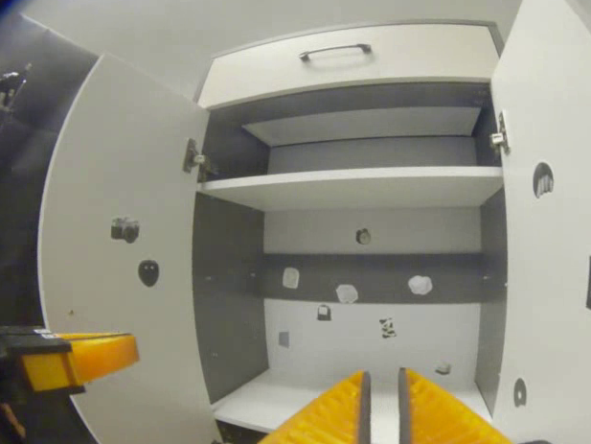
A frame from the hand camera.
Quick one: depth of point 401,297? ~61.6 cm
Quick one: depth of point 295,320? ~68.7 cm
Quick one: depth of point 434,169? ~35.6 cm
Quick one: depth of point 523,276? ~24.6 cm
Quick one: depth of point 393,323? ~61.8 cm
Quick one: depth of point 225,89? ~46.3 cm
